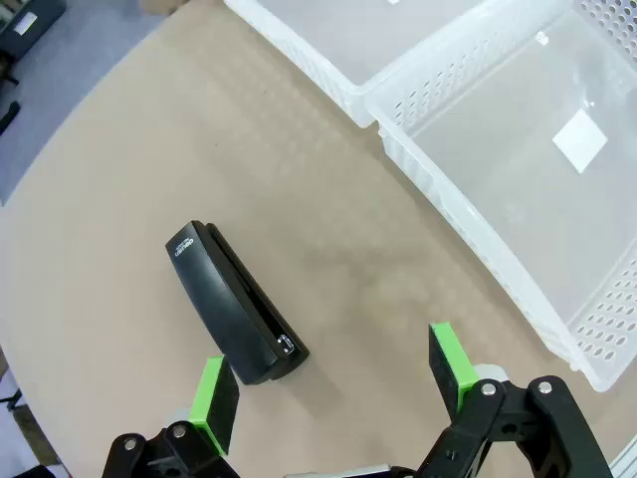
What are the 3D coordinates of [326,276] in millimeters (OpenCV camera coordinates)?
(11, 20, 247)

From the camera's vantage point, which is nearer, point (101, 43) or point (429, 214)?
point (429, 214)

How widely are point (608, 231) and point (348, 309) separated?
0.738ft

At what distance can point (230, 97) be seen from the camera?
26.9cm

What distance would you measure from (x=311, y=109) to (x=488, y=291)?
7.33 inches

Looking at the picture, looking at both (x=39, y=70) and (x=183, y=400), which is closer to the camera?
(x=183, y=400)

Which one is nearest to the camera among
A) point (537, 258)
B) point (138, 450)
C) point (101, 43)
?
point (138, 450)

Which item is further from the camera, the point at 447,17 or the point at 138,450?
the point at 447,17

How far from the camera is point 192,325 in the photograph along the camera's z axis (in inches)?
9.51

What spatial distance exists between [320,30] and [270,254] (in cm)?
20.2

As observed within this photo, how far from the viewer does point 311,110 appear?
0.854 feet

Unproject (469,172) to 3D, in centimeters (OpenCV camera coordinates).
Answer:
(11.5, -5.4, 24.2)

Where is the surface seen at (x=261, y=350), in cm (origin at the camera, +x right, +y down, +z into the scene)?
(-2.8, 5.7, 19.5)

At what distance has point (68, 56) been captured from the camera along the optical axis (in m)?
1.167

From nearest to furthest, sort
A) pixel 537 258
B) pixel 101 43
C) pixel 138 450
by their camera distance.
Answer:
pixel 138 450 → pixel 537 258 → pixel 101 43

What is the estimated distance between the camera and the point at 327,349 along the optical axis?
0.238 m

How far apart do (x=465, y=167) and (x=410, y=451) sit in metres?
0.209

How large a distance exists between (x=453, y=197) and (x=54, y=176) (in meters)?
0.328

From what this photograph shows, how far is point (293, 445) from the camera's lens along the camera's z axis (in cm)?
22.6

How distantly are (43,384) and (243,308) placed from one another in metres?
0.223

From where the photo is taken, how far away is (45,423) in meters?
0.236

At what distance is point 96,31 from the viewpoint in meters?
1.170

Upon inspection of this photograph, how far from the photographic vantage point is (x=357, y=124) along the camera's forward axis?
25.1 centimetres
